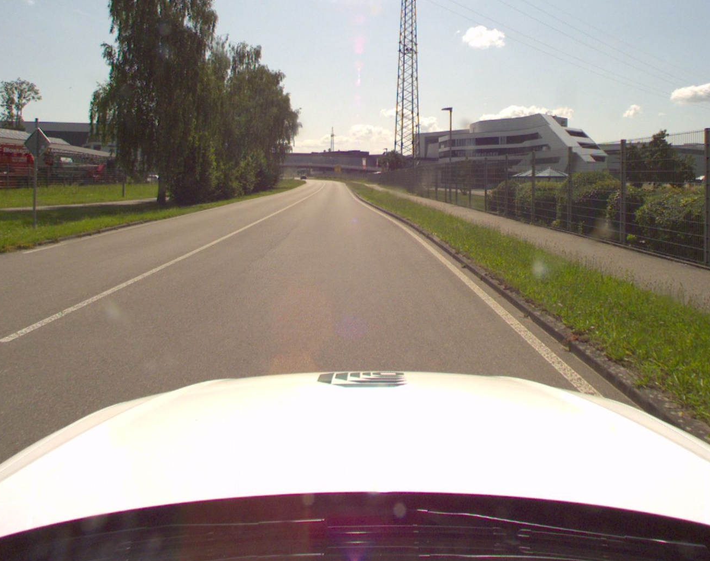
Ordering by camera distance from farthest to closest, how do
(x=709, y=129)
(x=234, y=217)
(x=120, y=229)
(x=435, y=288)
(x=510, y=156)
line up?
(x=234, y=217), (x=510, y=156), (x=120, y=229), (x=709, y=129), (x=435, y=288)

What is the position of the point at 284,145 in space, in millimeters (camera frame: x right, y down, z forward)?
(-9210, -16859, 65809)

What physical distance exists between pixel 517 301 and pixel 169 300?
4223 millimetres

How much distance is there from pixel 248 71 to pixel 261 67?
806 inches

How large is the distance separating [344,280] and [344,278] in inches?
3.1

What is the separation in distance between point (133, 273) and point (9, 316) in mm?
2707

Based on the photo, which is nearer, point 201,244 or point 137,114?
point 201,244

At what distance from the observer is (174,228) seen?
16209 mm

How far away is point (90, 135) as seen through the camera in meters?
27.2

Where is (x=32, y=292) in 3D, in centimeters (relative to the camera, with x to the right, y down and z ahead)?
(-437, 14, 732)

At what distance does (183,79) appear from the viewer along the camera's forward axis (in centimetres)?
2447

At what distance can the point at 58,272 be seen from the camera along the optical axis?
8.91 meters

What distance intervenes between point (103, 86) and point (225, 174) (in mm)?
9866

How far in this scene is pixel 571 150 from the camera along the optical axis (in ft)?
41.6

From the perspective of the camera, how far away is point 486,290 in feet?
23.2

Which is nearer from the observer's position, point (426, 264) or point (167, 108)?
point (426, 264)

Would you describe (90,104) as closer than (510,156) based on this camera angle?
No

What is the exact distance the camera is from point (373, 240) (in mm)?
12405

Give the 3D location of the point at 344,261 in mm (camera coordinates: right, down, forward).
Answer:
(-209, -359, 9566)

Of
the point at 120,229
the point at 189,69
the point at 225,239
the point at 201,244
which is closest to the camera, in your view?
the point at 201,244

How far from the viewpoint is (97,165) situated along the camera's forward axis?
5474cm

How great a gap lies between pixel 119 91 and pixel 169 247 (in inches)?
725

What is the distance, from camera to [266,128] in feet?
153
